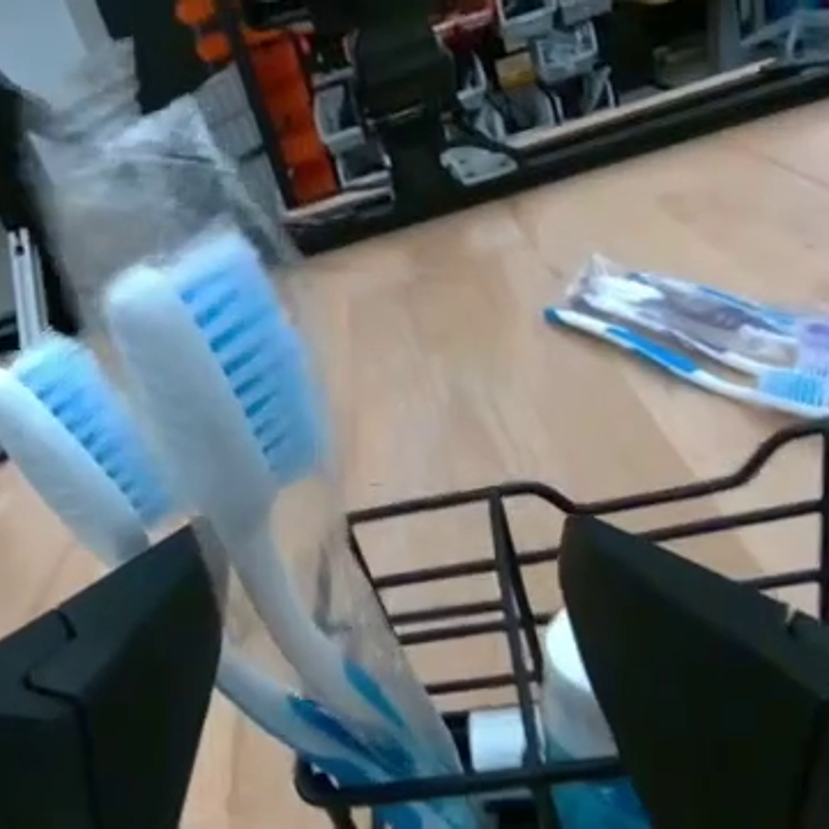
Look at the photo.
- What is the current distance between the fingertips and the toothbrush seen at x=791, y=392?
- 10.8 inches
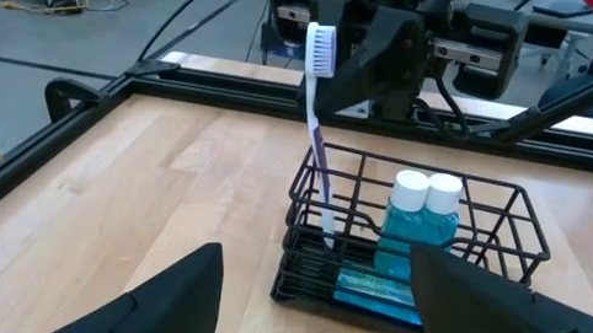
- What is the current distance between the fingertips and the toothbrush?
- 6.2 inches
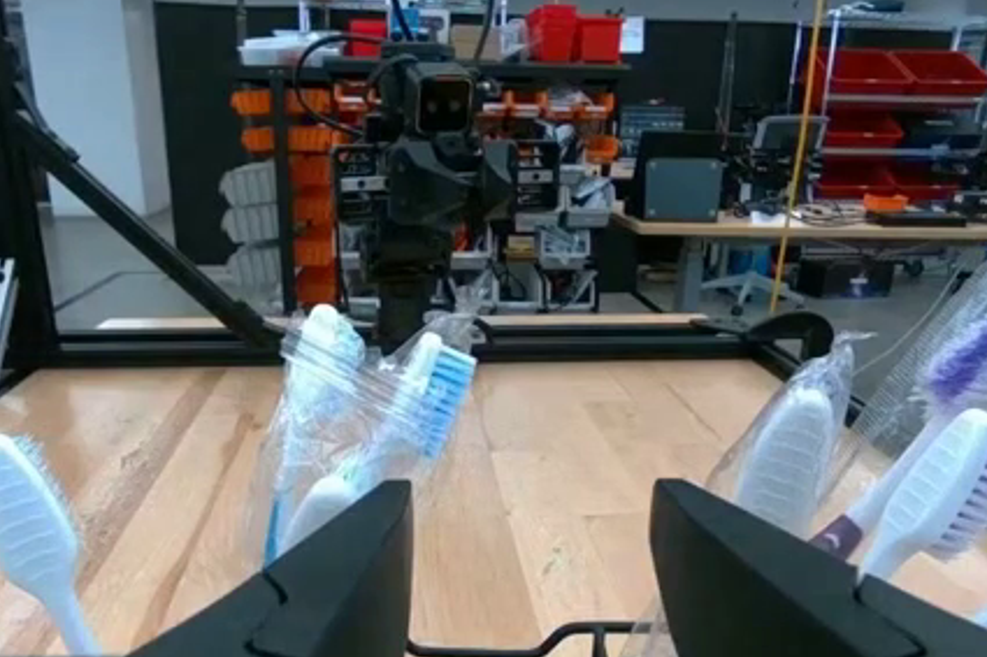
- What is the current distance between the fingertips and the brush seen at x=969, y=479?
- 3.7 inches
